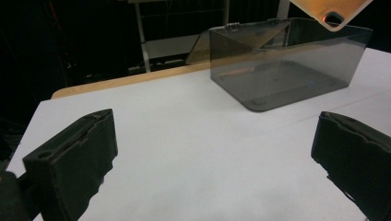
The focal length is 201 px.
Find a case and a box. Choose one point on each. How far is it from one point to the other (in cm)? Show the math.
Case: pixel (328, 10), depth ≈ 32.0 cm
Box: pixel (287, 69), depth ≈ 28.4 cm
Offset across the image ≈ 13.3 cm
Depth offset = 32.0 − 28.4 = 3.6 cm
Distance = √(offset across the image² + depth offset²) = √(13.3² + 3.6²) = 13.8 cm
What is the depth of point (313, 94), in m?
0.339
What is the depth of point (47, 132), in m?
0.293
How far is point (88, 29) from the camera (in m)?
1.503
